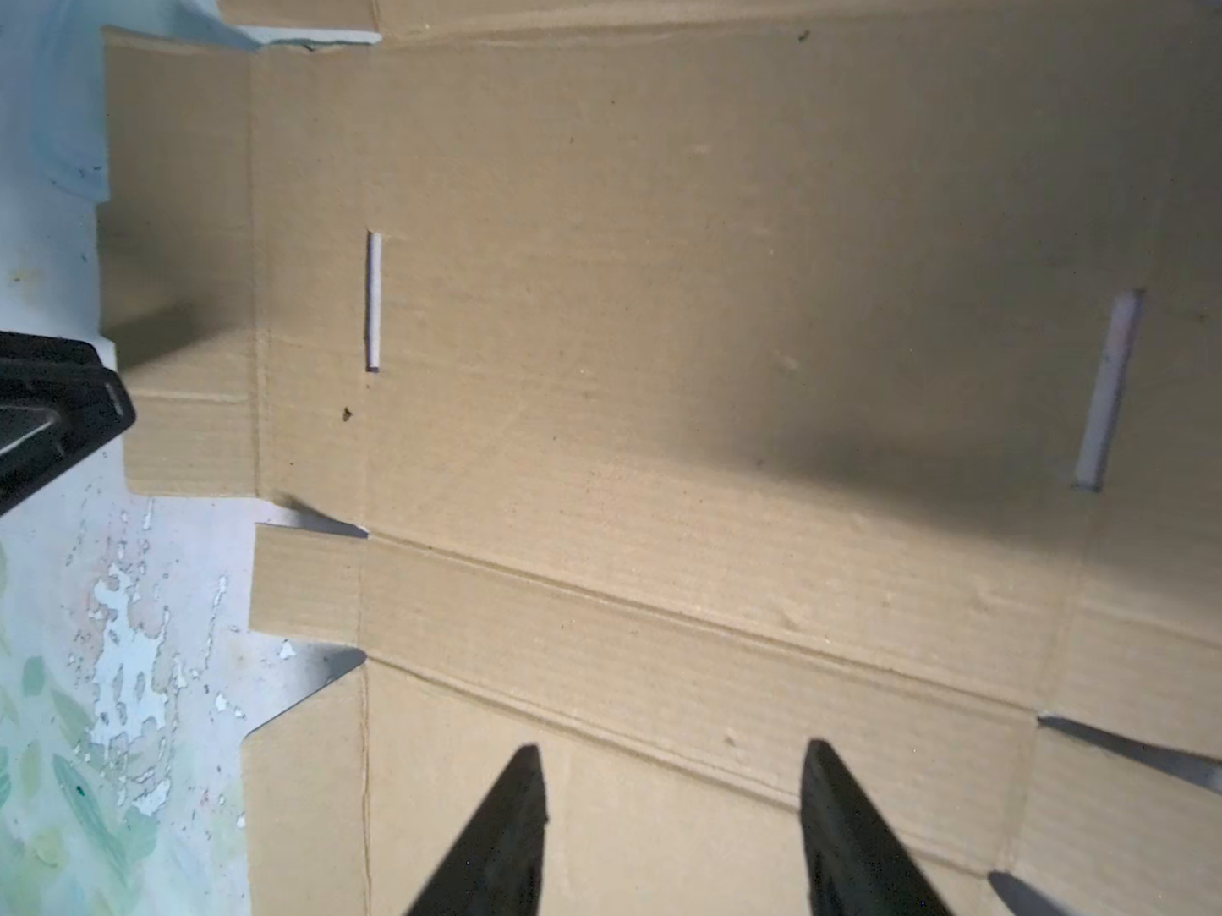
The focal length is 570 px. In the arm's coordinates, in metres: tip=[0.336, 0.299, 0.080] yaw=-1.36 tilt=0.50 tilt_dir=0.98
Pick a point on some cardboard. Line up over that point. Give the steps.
Cardboard: at (767, 184)
Spot straight below the gripper: (745, 619)
Offset right in the image ≈ 0.005 m
Offset up in the image ≈ 0.104 m
Image right, in the arm's axes = (cos(yaw), sin(yaw)) = (cos(-1.36), sin(-1.36)) = (0.209, -0.978)
Image up, in the arm's axes = (-sin(yaw), cos(yaw)) = (0.978, 0.209)
Move = offset right × image right + offset up × image up = 0.005 × (0.209, -0.978) + 0.104 × (0.978, 0.209) = (0.103, 0.017) m
New position = tip + move = (0.336, 0.299) + (0.103, 0.017) = (0.439, 0.316) m
Distance to move = √(0.103² + 0.017²) = 0.104 m
Lined up already (within 0.02 m)? 0.104 ≥ 0.02, so no
